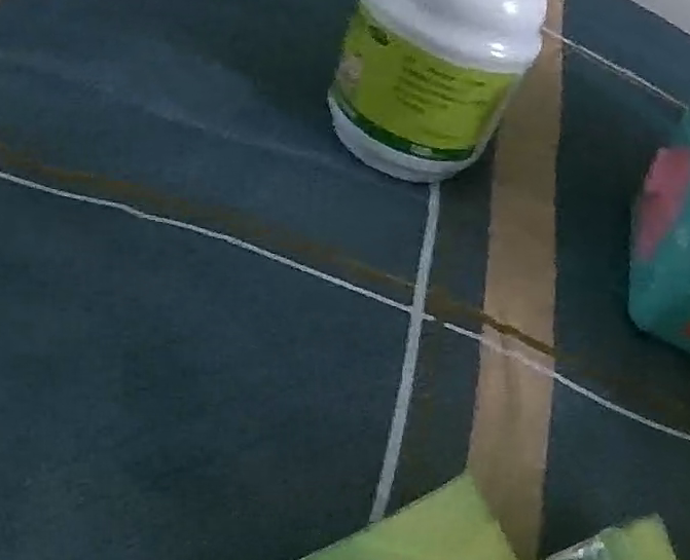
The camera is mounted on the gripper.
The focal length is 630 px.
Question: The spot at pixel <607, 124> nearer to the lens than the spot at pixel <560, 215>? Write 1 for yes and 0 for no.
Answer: 0

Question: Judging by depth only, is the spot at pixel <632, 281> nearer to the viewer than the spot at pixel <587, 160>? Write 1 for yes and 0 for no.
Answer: 1

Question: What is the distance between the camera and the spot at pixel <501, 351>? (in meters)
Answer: The depth is 0.186 m.

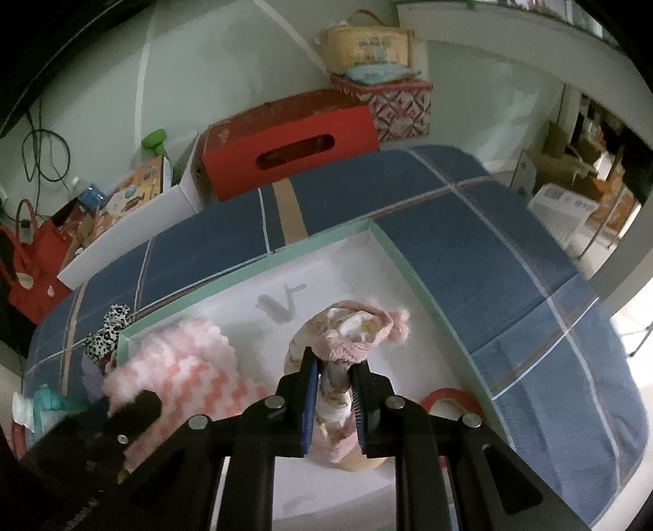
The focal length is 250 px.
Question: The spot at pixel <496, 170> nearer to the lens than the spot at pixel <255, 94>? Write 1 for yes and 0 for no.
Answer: 0

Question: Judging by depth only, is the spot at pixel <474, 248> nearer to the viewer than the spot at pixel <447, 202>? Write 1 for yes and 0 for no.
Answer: 1

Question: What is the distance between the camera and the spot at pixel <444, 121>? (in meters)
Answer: The depth is 0.720 m.

